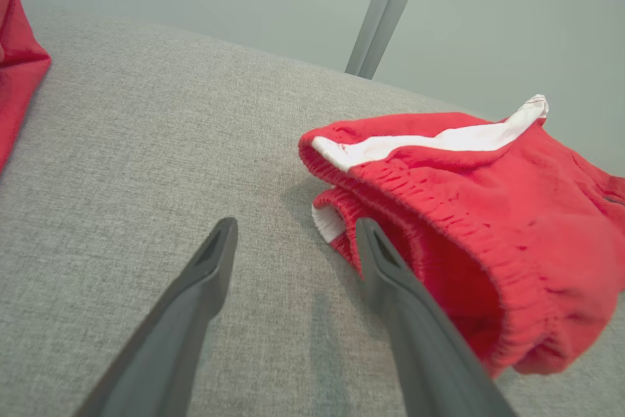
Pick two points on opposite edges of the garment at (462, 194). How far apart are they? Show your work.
Real size ≈ 13.1 cm
Edge pixels: (380, 117), (603, 326)
Apparent size = √((603 - 380)² + (326 - 117)²) = 306 px
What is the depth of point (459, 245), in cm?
9.6
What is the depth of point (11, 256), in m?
0.111
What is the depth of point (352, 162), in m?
0.125
